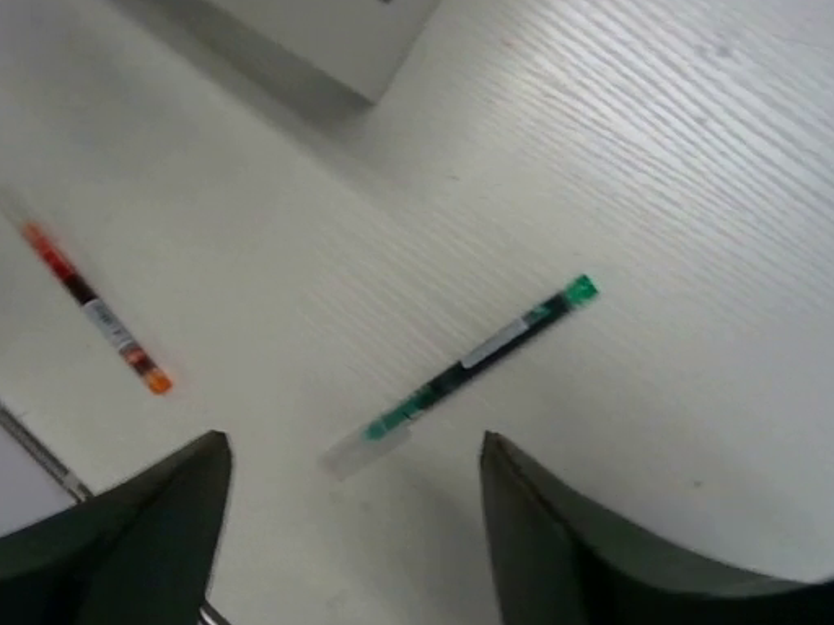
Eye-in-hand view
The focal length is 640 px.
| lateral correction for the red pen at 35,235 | left |
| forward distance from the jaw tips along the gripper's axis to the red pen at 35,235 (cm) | 18.3 |
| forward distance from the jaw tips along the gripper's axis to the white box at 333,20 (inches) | 5.0 |
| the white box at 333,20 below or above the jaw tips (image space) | above |
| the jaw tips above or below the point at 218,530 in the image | above |
